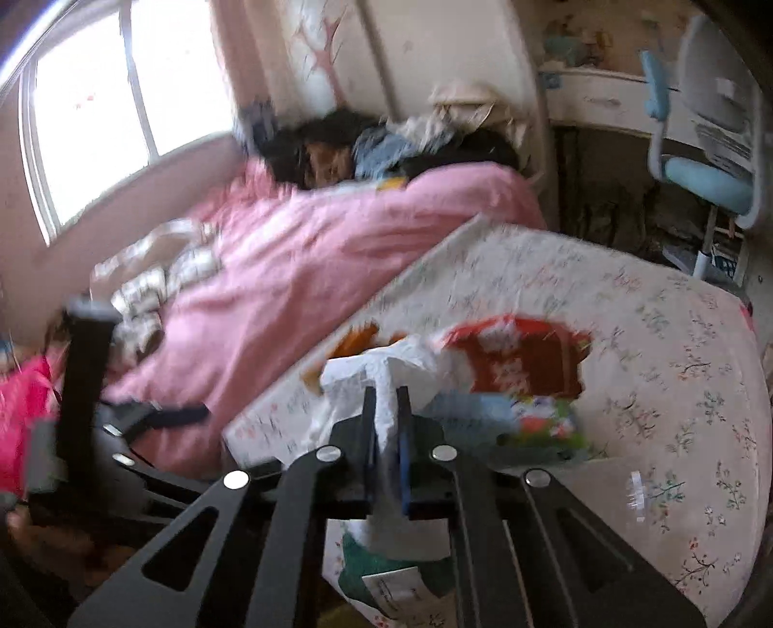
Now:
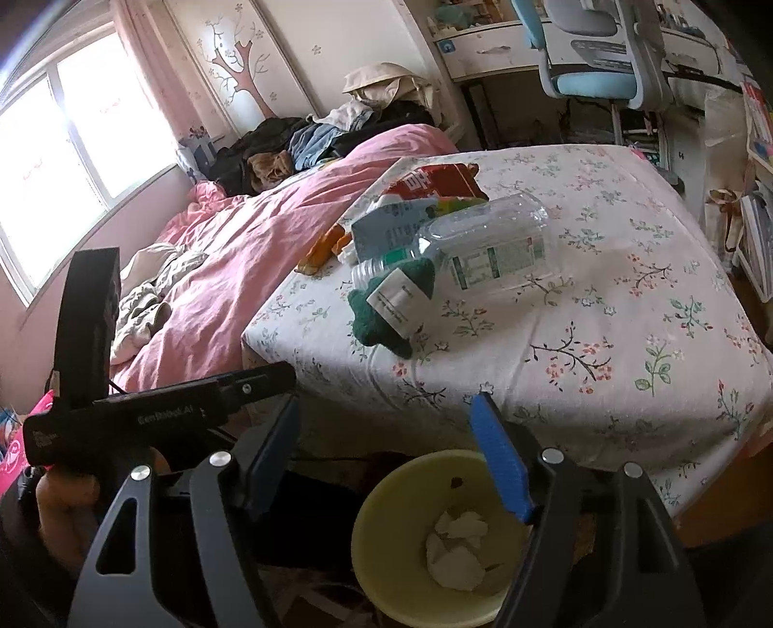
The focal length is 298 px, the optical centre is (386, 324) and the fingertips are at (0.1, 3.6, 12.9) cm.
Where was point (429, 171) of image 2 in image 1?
[523, 332]
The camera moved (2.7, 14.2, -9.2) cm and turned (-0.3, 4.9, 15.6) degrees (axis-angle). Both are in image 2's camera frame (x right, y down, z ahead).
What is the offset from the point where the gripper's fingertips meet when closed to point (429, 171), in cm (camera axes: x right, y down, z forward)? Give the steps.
In image 1: (523, 332)
Lens distortion: too large to triangulate
Estimated depth ≈ 28.0 cm
Right of the camera ≈ 4.5 cm
Down from the camera ≈ -16.0 cm
From the fingertips = (right, down, depth) - fingertips = (4.5, -16.0, 28.0) - (0.1, 3.6, 12.9) = (4.4, -19.6, 15.1) cm
Would closing now pinch that exact spot? no
